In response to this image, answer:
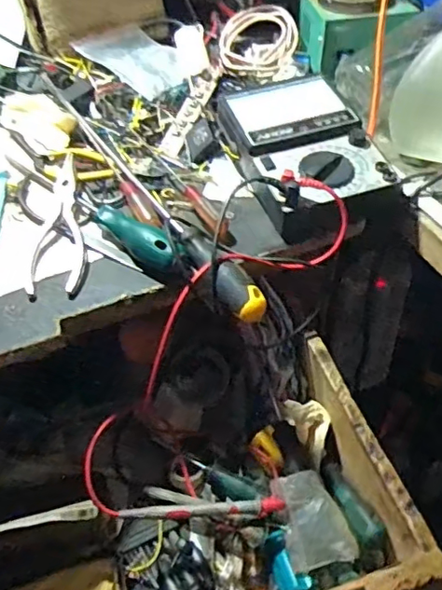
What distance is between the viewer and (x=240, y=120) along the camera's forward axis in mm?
513

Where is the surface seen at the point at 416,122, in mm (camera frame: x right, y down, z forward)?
(177, -156, 507)

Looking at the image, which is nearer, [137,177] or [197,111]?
[137,177]

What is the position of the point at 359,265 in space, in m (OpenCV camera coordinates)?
(0.144, -0.032, 0.592)

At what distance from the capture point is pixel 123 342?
0.547 m

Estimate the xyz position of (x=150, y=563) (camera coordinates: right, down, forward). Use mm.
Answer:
(-59, 224, 497)

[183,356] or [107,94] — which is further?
[107,94]

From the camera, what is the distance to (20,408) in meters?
0.498

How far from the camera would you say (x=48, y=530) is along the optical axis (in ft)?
1.464

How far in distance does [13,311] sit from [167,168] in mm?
200

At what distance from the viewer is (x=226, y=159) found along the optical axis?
54.6 centimetres

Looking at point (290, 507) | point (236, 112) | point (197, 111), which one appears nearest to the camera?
point (290, 507)

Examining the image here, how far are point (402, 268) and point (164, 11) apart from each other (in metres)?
0.407

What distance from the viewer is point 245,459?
0.550 meters

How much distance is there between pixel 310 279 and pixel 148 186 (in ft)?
0.616

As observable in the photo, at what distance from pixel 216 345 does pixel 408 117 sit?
0.913ft

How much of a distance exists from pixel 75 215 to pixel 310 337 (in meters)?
0.232

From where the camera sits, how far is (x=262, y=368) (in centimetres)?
57.3

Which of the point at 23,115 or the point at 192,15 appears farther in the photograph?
the point at 192,15

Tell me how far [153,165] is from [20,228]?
13.6 cm

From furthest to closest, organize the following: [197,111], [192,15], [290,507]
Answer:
[192,15]
[197,111]
[290,507]

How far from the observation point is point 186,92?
0.590 metres

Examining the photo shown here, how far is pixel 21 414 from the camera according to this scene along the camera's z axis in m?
0.502
